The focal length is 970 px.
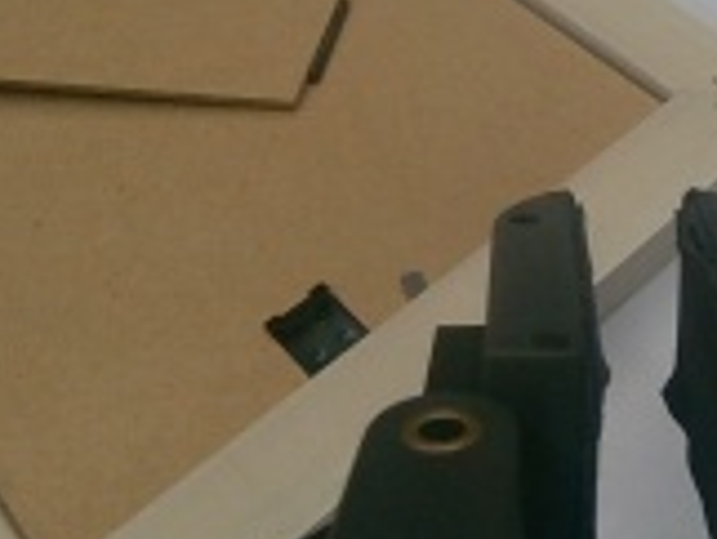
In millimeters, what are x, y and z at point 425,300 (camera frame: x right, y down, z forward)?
(14, 6, 192)

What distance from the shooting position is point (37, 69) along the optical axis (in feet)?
0.783

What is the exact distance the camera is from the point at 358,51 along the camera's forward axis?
0.236m

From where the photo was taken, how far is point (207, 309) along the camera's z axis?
20.2cm

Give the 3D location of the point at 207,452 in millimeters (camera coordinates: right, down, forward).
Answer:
(-26, 33, 186)

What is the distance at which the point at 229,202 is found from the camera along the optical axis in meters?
0.216

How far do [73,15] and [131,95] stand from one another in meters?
0.028

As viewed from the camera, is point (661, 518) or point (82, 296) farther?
point (82, 296)

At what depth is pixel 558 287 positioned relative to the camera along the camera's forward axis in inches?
3.34

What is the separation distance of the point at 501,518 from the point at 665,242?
0.487ft

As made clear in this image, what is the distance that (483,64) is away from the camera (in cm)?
22.8

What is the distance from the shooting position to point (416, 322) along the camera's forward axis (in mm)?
189

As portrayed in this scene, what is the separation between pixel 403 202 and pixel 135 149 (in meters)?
0.062

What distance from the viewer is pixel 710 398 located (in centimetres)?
8.4

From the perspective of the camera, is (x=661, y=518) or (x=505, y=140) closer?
(x=661, y=518)

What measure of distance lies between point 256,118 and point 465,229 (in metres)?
0.058

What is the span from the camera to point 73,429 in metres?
0.192

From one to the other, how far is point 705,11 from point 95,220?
161 millimetres

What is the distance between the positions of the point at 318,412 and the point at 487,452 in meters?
0.116

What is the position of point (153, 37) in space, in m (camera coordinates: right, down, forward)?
(-0.047, -0.055, 0.240)
